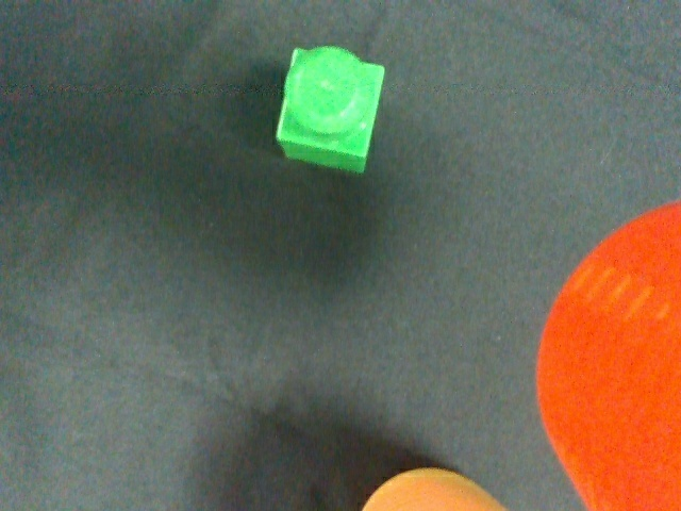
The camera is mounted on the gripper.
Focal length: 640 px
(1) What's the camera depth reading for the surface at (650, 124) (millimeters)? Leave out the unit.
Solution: 250
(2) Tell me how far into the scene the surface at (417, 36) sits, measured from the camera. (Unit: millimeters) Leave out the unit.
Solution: 252
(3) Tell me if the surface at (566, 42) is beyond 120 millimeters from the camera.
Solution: yes
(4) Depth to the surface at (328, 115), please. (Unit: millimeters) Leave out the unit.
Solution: 196
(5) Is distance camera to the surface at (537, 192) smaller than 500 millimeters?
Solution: yes
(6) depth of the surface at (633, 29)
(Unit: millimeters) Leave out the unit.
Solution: 250
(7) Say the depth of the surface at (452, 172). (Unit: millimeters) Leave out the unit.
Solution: 252
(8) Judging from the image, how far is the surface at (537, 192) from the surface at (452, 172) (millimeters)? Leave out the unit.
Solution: 33
